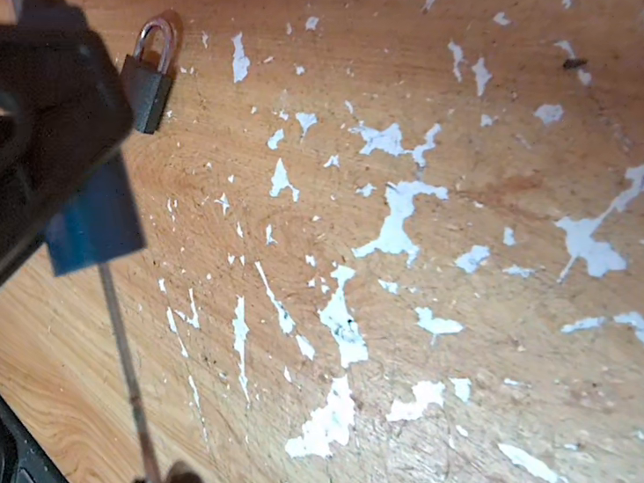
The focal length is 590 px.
<question>how about the surface at 152,401, is it farther than 25 inches from the camera
(yes/no)</question>
<answer>no</answer>
<question>Report the depth value at the surface at 517,246. Give it in inches.</question>
<answer>7.5</answer>
<question>What is the Euclidean distance between the surface at 567,194 and the surface at 591,29, in inches?</question>
<answer>1.7</answer>
<question>Am I right that the surface at 567,194 is closer to the camera than the surface at 169,63, or not? (yes/no)</question>
<answer>yes</answer>
